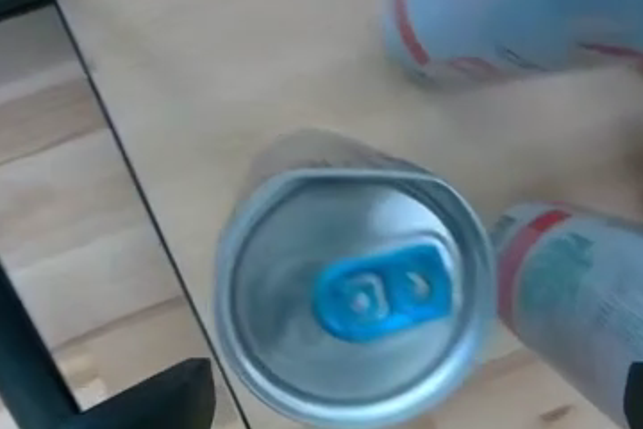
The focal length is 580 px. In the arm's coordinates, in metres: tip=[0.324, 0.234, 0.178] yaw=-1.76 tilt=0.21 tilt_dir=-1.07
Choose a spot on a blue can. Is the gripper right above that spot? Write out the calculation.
Blue can: at (350, 297)
Going straight down, the gripper lands at: (422, 386)
Gap right in the picture ≈ -0.014 m
Gap up in the picture ≈ 0.019 m
Picture right, in the arm's axes = (cos(yaw), sin(yaw)) = (cos(-1.76), sin(-1.76)) = (-0.188, -0.982)
Picture up, in the arm's axes = (-sin(yaw), cos(yaw)) = (0.982, -0.188)
Move = gap right × picture right + gap up × picture up = -0.014 × (-0.188, -0.982) + 0.019 × (0.982, -0.188) = (0.021, 0.010) m
Target = tip + move = (0.324, 0.234) + (0.021, 0.010) = (0.345, 0.244) m
Distance to move = √(0.021² + 0.010²) = 0.023 m
Lined up (within 0.02 m)? 0.023 ≥ 0.02, so no
